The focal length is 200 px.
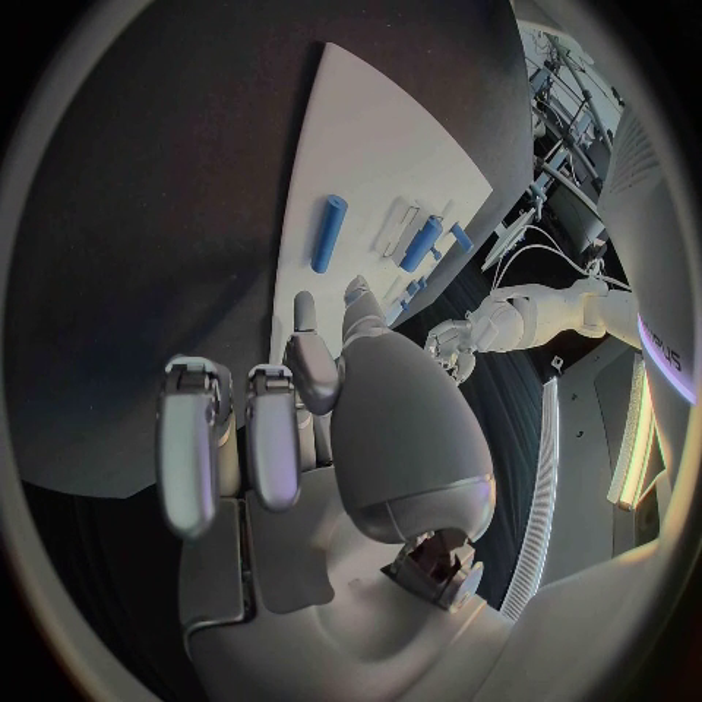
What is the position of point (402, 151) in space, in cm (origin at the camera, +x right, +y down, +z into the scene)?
(4.5, -12.5, 12.1)

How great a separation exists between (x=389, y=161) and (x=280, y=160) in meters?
0.086

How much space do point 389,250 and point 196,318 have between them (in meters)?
0.194

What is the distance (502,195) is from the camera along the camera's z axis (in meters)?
0.326

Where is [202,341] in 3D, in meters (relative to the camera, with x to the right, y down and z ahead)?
(-0.122, -0.006, 0.142)

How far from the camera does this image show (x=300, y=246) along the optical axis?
0.462 feet

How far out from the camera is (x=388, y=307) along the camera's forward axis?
0.413 meters

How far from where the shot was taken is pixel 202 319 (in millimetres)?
127

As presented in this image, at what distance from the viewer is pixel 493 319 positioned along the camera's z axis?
0.341 m

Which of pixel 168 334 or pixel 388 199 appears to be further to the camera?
pixel 388 199

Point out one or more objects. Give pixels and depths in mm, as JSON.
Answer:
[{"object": "cylinder", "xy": [329, 230], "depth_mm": 124}, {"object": "board", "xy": [366, 146], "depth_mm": 104}]

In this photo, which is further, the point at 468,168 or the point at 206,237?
the point at 468,168

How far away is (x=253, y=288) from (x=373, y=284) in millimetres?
178

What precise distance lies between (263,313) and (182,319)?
7.5 centimetres

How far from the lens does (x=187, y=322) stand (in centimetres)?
11.8

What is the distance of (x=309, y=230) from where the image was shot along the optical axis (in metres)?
0.134

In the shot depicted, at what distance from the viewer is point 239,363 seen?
20.5 cm
